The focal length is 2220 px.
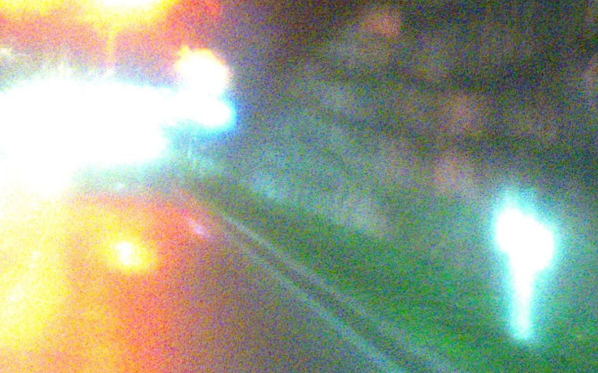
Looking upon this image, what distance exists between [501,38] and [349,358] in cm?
569

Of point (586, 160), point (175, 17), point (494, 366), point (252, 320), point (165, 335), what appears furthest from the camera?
point (175, 17)

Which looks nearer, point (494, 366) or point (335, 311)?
point (494, 366)

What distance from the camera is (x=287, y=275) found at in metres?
23.9

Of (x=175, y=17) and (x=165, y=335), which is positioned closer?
(x=165, y=335)

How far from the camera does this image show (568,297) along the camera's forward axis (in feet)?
46.7

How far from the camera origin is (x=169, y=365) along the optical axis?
1454 cm

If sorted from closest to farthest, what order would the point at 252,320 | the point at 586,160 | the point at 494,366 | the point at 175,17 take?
the point at 494,366 → the point at 586,160 → the point at 252,320 → the point at 175,17

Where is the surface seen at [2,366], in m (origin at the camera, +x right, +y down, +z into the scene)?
(-1.87, 1.14, 14.00)

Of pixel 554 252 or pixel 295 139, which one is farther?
pixel 295 139

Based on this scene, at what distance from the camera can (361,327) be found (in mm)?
17253

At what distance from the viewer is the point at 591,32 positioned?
16051mm

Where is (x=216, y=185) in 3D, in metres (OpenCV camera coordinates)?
(-2.57, -0.02, 69.20)

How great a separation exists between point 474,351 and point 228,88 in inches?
2167

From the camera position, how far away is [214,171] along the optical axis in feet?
227

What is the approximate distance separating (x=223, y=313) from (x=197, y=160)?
50967 millimetres

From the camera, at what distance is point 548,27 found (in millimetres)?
17999

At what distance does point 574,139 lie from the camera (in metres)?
16.1

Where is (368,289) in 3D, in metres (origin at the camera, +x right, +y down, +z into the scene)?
(0.63, 0.93, 20.33)

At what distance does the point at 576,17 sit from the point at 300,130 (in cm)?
5241

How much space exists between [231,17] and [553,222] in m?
55.3

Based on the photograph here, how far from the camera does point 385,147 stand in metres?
27.7

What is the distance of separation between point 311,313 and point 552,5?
326cm
